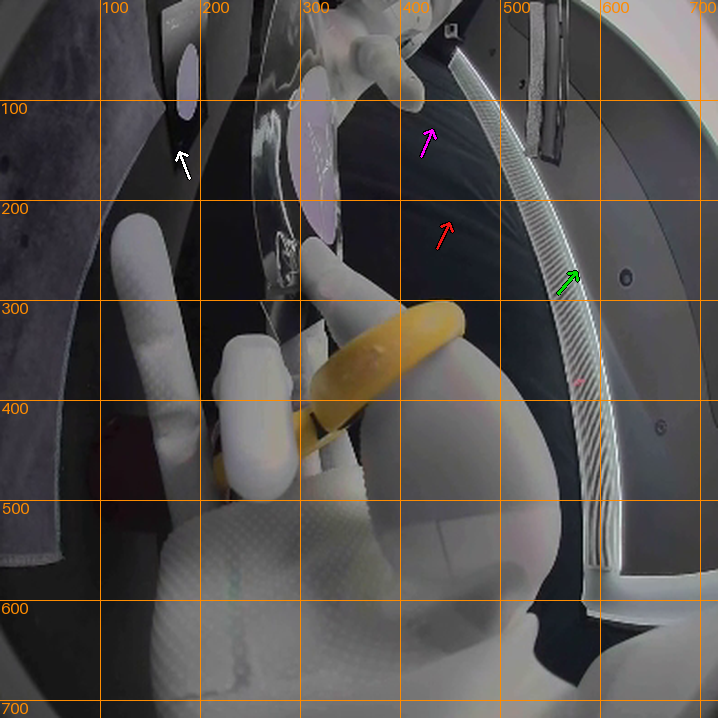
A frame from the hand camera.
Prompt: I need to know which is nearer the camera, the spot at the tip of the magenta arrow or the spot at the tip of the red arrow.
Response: the spot at the tip of the red arrow

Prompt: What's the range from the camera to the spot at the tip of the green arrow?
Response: about 1.074 meters

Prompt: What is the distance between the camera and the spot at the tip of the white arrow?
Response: about 0.231 meters

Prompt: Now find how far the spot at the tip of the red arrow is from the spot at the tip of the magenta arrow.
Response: about 0.719 meters

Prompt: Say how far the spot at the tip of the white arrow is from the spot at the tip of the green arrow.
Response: about 1.757 meters

